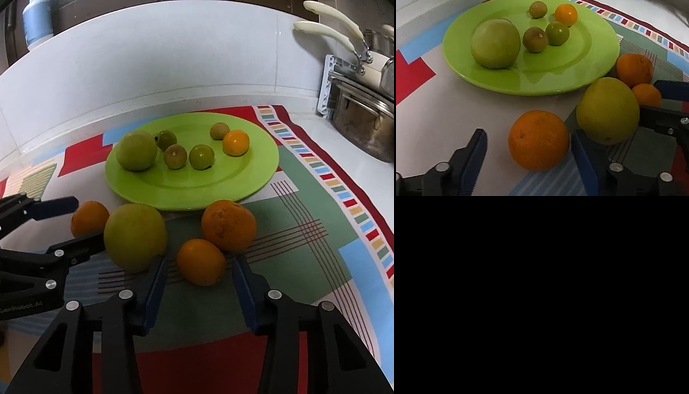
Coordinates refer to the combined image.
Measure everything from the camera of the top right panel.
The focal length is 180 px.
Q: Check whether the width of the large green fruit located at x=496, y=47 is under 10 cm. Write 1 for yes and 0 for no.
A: 1
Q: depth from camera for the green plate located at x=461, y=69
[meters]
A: Approx. 0.162 m.
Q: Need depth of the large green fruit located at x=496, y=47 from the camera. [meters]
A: Approx. 0.155 m.
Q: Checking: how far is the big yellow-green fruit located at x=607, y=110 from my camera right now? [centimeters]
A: Approx. 10.6 cm.
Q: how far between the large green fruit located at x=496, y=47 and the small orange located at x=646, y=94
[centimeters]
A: Approx. 14.1 cm.
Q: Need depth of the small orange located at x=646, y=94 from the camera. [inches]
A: Approx. 5.2 in.
